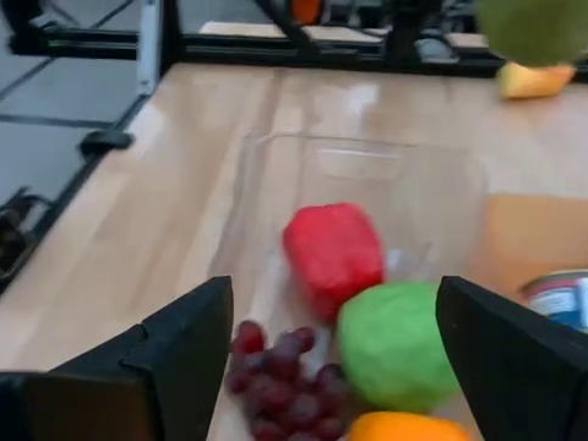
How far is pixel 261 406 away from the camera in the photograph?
208 mm

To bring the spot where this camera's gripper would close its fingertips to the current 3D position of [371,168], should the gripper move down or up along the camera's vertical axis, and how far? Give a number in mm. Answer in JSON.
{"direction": "up", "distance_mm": 76}

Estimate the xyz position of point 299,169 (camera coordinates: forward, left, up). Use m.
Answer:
(0.433, -0.006, 0.055)

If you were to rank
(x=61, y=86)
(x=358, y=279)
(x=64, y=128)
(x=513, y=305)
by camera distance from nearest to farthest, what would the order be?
1. (x=513, y=305)
2. (x=358, y=279)
3. (x=64, y=128)
4. (x=61, y=86)

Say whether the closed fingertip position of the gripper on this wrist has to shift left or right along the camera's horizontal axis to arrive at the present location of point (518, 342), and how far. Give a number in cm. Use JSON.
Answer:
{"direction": "right", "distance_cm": 2.9}

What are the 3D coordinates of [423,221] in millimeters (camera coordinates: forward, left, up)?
(378, -123, -1)

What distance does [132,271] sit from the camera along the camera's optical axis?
1.091 feet

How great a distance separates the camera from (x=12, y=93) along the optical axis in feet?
7.567

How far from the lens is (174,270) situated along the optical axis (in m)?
0.334

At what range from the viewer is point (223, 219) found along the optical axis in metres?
0.378

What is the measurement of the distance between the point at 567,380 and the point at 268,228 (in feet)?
1.042

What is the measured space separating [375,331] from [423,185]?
245 millimetres

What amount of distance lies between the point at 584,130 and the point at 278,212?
411mm

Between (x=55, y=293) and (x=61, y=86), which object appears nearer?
(x=55, y=293)

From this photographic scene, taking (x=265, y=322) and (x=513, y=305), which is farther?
(x=265, y=322)

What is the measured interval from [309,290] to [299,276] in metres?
0.015

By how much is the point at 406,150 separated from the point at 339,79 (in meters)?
0.191

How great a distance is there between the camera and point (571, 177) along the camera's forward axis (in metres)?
0.428

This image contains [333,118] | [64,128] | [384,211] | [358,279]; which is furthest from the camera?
[64,128]

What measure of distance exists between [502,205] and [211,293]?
0.294m

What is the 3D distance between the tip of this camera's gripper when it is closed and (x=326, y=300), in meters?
0.153

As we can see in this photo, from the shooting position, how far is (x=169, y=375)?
6.6cm

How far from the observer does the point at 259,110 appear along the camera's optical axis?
0.521 m

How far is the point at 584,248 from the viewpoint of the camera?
0.330 meters

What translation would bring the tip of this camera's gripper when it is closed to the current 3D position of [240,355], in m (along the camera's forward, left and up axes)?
(0.126, 0.043, -0.062)

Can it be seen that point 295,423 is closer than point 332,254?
Yes

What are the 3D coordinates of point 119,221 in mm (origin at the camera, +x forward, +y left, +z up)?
(375, 165, -1)
